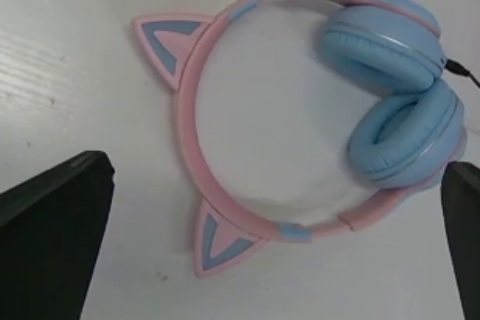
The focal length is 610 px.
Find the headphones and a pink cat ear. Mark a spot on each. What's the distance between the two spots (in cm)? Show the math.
Headphones: at (379, 41), depth: about 40.4 cm
Pink cat ear: at (224, 243), depth: about 40.1 cm
Difference in the image plane: about 16.8 cm
Depth difference = 40.4 - 40.1 = 0.3 cm
Total distance = sqrt(difference in the image plane^2 + depth difference^2) = sqrt(16.8^2 + 0.3^2) = 16.8 cm
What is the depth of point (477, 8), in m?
0.532
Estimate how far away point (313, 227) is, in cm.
44.9
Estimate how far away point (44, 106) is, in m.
0.372
